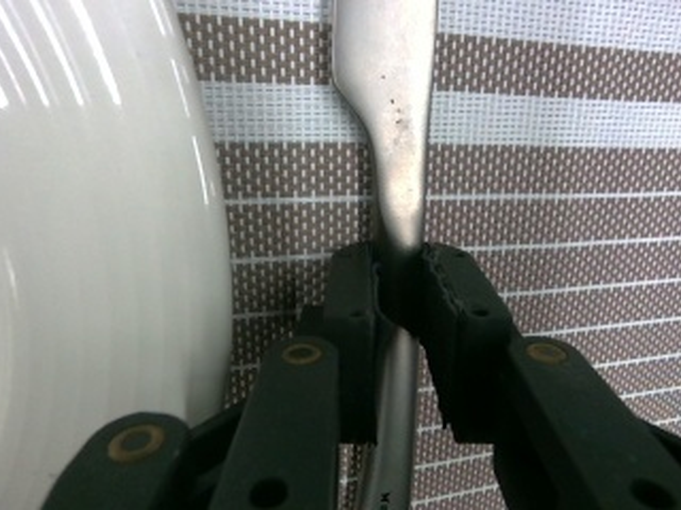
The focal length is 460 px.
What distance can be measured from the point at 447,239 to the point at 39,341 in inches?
3.20

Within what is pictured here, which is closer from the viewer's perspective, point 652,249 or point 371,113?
point 371,113

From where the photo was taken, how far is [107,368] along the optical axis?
2.57 inches

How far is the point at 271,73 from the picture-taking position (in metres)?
0.089

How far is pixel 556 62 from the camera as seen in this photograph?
10.2 centimetres

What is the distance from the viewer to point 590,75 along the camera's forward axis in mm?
104

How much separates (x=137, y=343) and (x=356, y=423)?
3.5cm

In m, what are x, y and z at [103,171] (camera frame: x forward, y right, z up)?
(0.057, -0.029, 0.010)

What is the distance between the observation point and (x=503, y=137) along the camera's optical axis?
0.341 ft

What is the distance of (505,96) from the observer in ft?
0.332

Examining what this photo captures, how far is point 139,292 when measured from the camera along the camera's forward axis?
0.204 ft

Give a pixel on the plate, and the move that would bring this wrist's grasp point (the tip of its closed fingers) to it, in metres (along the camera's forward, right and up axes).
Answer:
(43, 264), offset (-0.050, -0.052, 0.005)

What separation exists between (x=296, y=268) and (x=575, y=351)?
0.057 meters

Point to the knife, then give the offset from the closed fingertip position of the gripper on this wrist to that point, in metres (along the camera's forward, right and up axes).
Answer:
(390,128), offset (-0.023, -0.003, 0.031)

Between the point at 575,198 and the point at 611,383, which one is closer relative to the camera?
the point at 575,198

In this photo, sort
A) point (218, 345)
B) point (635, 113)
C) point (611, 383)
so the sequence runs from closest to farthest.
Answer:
point (218, 345)
point (635, 113)
point (611, 383)

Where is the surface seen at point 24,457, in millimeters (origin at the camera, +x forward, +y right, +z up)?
(70, -47, -30)

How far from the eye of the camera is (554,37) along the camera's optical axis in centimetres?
10.0

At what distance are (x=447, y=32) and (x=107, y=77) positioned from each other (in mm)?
68
